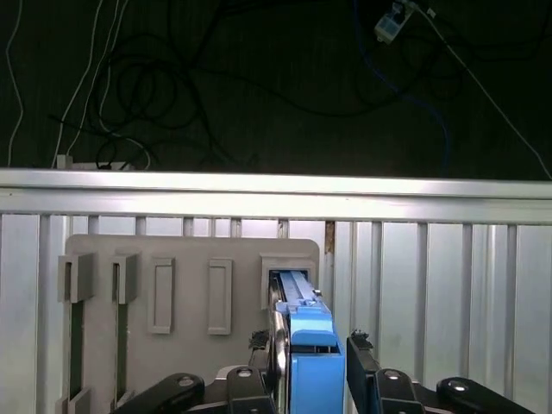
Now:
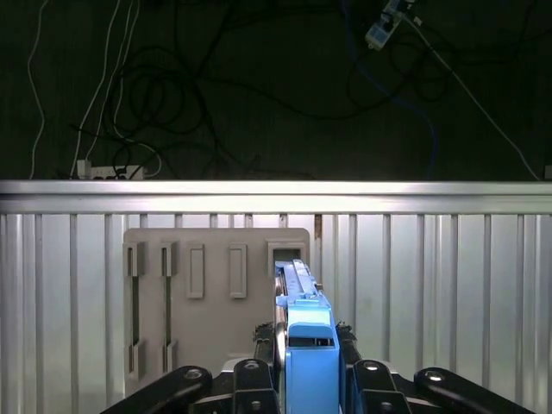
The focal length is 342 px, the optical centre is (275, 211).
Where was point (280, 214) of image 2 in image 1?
[279, 219]
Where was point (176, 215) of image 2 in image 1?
[137, 218]
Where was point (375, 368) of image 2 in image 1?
on the gripper
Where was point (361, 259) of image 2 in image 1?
[388, 282]
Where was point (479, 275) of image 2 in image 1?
[544, 307]
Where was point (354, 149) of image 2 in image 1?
[360, 150]
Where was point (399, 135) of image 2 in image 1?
[409, 136]
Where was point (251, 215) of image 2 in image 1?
[239, 220]
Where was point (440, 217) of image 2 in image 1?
[493, 228]
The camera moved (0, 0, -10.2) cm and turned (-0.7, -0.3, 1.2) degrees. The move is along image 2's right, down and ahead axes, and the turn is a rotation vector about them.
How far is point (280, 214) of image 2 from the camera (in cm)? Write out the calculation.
In image 1: (279, 219)
Lens distortion: small
Without the rotation = (279, 219) rotated by (0.7, 0.3, -1.2) degrees = (281, 215)
Disparity in x = 281 - 280 = 1 px, too small to triangulate
Depth by eye ≈ 39.3 cm
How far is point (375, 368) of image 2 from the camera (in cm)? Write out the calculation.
In image 1: it moves with the camera, so can't triangulate
Depth by eye ≈ 10.9 cm
